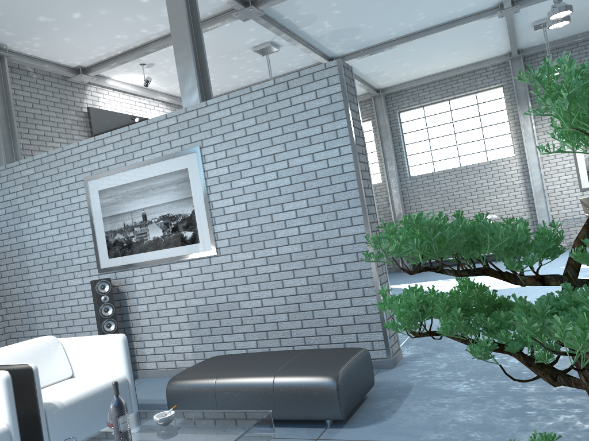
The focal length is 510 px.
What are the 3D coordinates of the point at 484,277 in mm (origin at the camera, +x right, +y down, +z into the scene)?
(3025, 914, 8142)

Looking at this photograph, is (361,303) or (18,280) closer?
(361,303)

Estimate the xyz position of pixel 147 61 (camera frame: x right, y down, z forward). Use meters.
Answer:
(-2.13, -2.31, 7.41)

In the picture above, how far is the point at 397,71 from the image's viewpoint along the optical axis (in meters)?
9.98

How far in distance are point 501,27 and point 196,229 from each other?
6570 millimetres

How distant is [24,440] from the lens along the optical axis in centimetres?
310

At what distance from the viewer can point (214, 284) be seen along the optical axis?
185 inches

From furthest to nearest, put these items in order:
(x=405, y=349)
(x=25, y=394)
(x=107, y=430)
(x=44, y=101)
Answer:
1. (x=44, y=101)
2. (x=405, y=349)
3. (x=25, y=394)
4. (x=107, y=430)

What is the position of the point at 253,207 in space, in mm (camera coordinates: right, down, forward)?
(-356, -119, 4480)

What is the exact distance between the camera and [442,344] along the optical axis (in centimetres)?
447

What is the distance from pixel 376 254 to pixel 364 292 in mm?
3445

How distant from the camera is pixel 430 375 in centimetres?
367

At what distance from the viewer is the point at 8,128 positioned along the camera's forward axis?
20.1 ft

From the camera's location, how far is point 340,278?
4.16 meters

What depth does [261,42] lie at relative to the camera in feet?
24.3

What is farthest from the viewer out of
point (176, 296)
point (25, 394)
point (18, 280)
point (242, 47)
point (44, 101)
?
point (242, 47)

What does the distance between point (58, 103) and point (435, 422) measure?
654cm

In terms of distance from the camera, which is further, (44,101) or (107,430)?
(44,101)

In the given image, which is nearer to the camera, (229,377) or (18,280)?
(229,377)

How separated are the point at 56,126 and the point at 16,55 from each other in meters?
1.02

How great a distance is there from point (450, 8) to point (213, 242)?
5.11 meters

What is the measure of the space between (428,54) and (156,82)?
15.8ft

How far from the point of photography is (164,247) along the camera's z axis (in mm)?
4903
